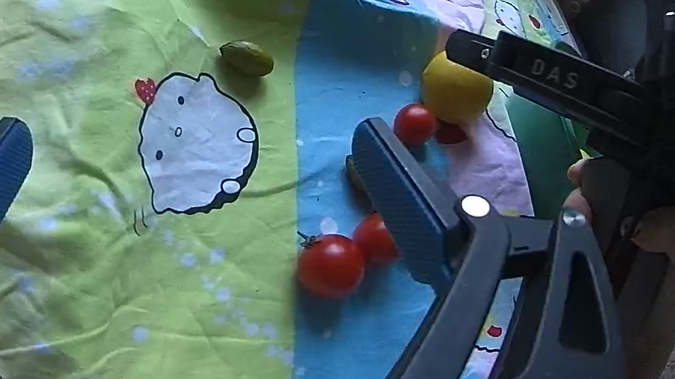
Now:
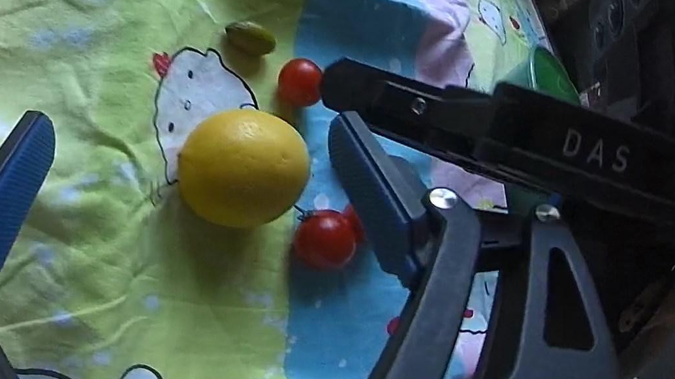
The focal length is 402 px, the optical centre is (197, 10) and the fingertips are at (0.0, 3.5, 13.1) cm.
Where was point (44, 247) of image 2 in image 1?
[24, 276]
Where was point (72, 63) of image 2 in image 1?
[56, 94]
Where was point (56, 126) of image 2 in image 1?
[37, 147]
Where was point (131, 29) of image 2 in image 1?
[114, 57]
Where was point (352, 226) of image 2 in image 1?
[361, 250]
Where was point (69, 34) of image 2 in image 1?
[53, 65]
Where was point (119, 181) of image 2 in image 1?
[98, 211]
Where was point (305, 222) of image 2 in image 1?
[309, 249]
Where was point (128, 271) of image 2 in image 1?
[108, 301]
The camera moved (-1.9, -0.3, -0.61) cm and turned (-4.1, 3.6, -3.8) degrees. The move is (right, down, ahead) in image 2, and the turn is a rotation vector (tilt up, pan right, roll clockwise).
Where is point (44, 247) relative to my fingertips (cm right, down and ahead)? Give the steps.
Match in image 1: (24, 276)
Lens distortion: too large to triangulate
Estimated depth ~ 11.9 cm
Right of the camera ~ -5.6 cm
Down from the camera ~ 8.6 cm
Offset = (right, down, depth) - fingertips = (-5.6, 8.6, 11.9) - (0.0, 3.5, 13.1) = (-5.6, 5.1, -1.2) cm
Between the fingers? no
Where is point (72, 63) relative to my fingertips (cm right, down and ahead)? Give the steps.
Match in image 1: (56, 94)
Lens distortion: too large to triangulate
Estimated depth ~ 16.8 cm
Right of the camera ~ -5.4 cm
Down from the camera ~ 2.3 cm
Offset = (right, down, depth) - fingertips = (-5.4, 2.3, 16.8) - (0.0, 3.5, 13.1) = (-5.4, -1.2, 3.7) cm
Between the fingers? no
